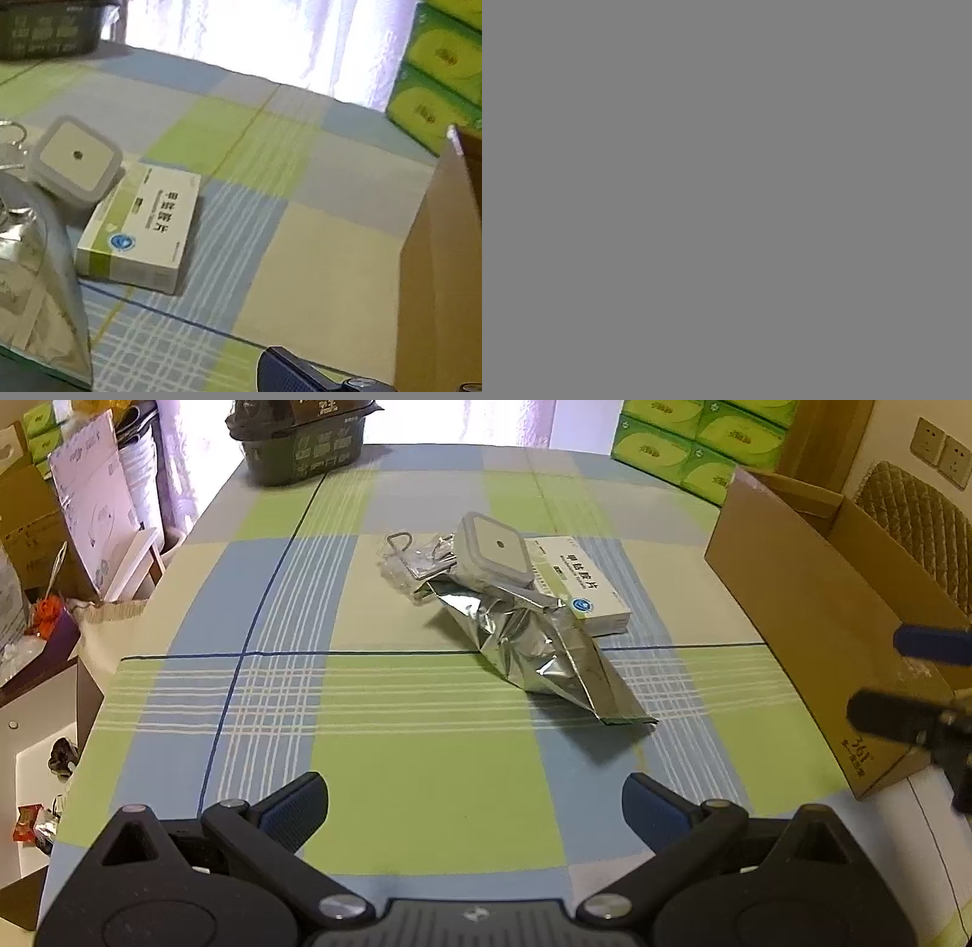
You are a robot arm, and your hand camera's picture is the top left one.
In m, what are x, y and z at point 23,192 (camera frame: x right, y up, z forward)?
(-0.136, 0.003, 0.311)

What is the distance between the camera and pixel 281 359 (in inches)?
4.98

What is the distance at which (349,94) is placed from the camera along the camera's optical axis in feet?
5.017

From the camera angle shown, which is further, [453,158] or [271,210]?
[271,210]

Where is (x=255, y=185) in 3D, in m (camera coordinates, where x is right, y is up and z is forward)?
(0.014, 0.010, 0.482)

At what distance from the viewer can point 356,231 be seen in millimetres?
455

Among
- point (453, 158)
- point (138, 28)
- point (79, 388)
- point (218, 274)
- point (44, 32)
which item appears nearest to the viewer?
point (79, 388)

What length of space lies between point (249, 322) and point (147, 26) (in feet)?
4.421

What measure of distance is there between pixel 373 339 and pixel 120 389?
0.178 m

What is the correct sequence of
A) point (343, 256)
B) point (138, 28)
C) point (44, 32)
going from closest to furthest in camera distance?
point (343, 256), point (44, 32), point (138, 28)

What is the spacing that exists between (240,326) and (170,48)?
1.335 metres

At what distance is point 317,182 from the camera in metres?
0.508

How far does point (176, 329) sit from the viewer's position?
1.067 feet

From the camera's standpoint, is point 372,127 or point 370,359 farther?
point 372,127

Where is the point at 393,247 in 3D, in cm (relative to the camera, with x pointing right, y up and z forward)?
(13.5, -4.3, 44.7)

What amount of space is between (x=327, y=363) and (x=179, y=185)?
0.180 m

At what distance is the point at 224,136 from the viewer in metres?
0.549

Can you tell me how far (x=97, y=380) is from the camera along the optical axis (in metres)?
0.280

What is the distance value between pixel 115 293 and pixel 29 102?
29.7cm

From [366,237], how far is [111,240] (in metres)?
0.224

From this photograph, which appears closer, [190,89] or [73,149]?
[73,149]

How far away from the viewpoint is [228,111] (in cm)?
59.7

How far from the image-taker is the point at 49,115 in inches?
20.48
